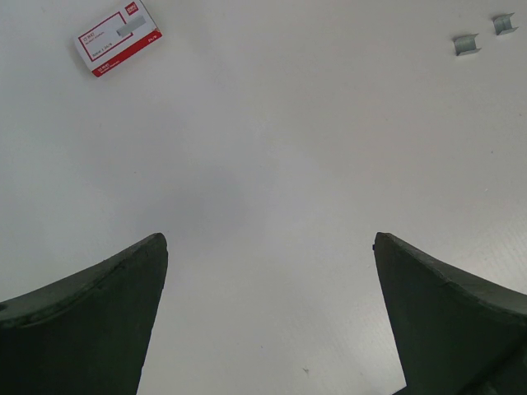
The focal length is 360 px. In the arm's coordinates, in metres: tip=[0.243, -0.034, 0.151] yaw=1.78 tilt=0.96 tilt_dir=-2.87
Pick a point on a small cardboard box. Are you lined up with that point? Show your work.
Small cardboard box: pixel (123, 32)
Spot straight below the gripper: (289, 234)
Error right in the image: about -0.140 m
Error up in the image: about 0.173 m
Image right, in the arm's axes = (cos(yaw), sin(yaw)) = (cos(1.78), sin(1.78)) = (-0.208, 0.978)
Image up, in the arm's axes = (-sin(yaw), cos(yaw)) = (-0.978, -0.208)
Move = error right * image right + error up * image up = -0.140 * (-0.208, 0.978) + 0.173 * (-0.978, -0.208) = (-0.140, -0.173) m
Goal = tip + move = (0.243, -0.034) + (-0.140, -0.173) = (0.103, -0.207) m
Length of the move = sqrt((-0.140)^2 + (-0.173)^2) = 0.223 m
Lined up (within 0.02 m)? 0.223 >= 0.02, so no
